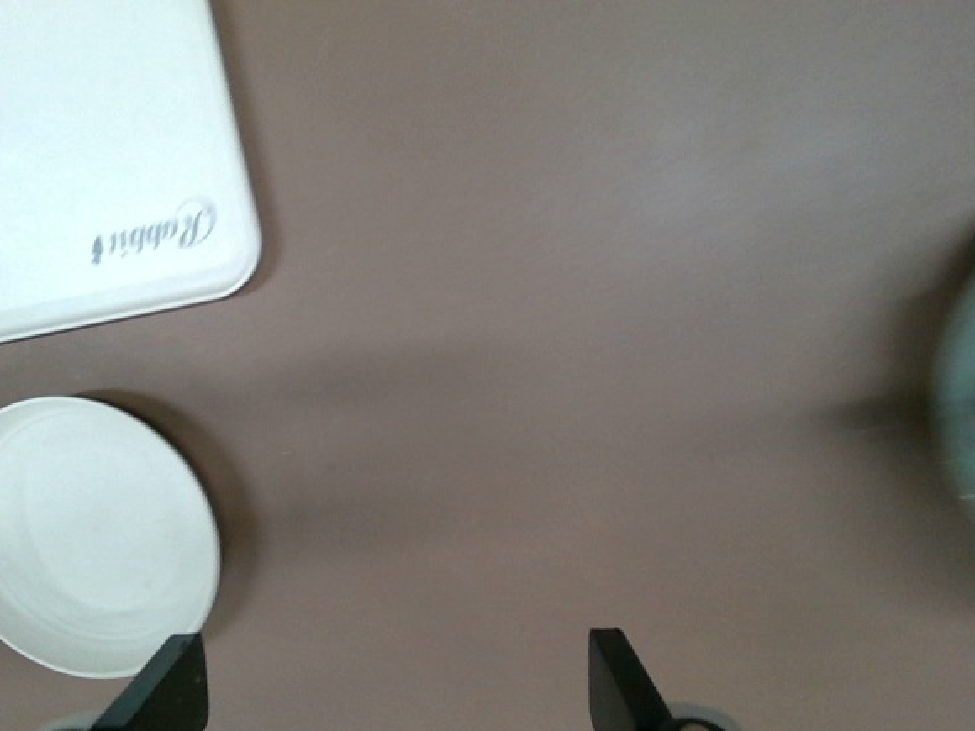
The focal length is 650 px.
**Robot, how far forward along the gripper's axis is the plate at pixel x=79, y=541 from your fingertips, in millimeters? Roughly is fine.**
263mm

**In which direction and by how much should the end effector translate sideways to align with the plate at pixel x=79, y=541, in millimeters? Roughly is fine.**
Left 227mm

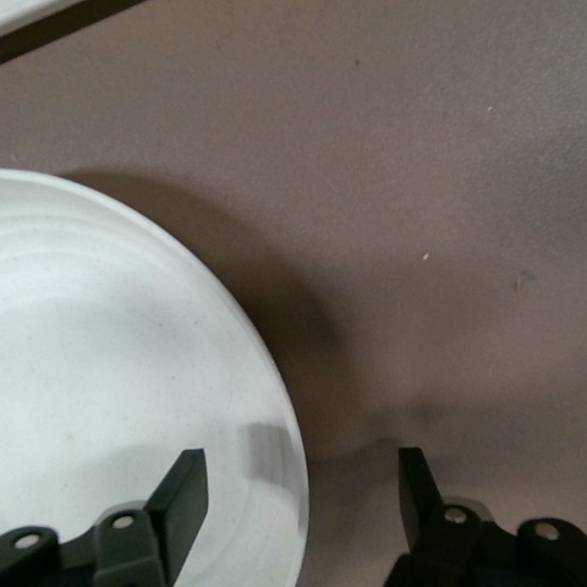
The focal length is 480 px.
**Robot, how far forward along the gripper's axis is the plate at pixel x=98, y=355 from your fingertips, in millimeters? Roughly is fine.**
13mm

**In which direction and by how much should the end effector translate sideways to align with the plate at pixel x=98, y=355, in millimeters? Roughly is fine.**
Left 75mm

